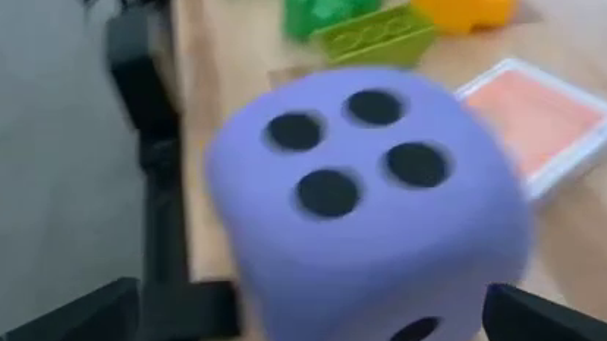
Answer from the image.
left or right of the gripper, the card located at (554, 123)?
Right.

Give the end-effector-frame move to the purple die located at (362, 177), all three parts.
Right: 1 in, up: 1 in and forward: 1 in.

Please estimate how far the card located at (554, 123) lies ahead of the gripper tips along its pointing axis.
5 in.

